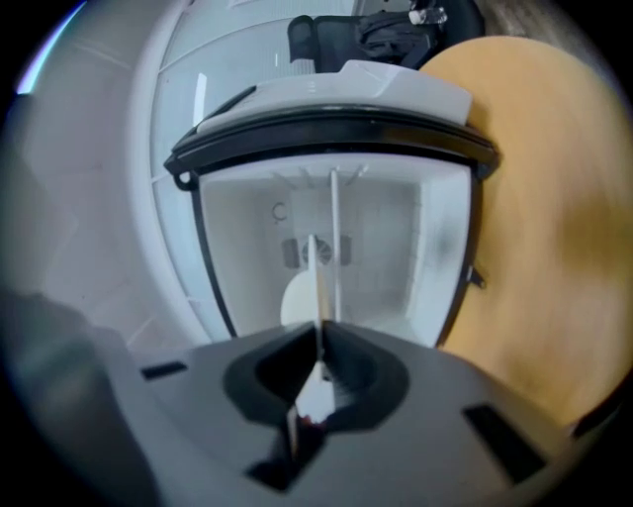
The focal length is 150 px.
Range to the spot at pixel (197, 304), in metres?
Roughly 1.161 m.

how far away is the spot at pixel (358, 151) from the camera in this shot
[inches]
Roughly 6.1 in.

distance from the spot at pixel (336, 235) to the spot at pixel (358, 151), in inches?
Roughly 4.6 in.

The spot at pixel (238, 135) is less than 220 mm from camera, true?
Yes.

